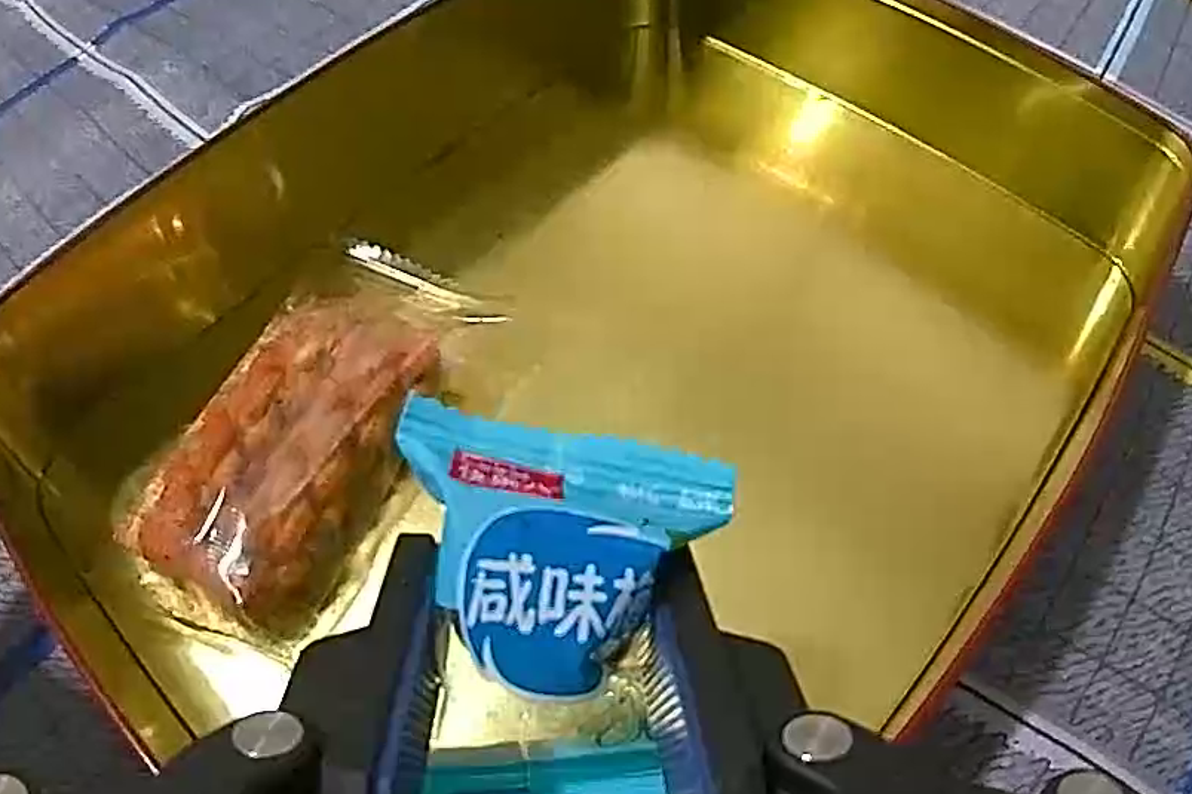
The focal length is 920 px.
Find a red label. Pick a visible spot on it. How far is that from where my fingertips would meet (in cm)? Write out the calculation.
Where the fingertips would meet: at (543, 571), depth ≈ 12.9 cm
Red label: at (499, 475), depth ≈ 11.1 cm
Ahead = object depth − fingertip depth = 11.1 − 12.9 = -1.8 cm
Right of the fingertips ≈ -0.6 cm
Down from the fingertips ≈ -1.7 cm
Straight-line distance = √(ahead² + right² + down²) = √((-1.8)² + (-0.6)² + (-1.7)²) = 2.5 cm
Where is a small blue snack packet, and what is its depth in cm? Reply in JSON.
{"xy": [557, 536], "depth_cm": 10.5}
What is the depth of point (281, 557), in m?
0.17
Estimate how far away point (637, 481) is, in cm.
11.3
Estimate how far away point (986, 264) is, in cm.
21.5
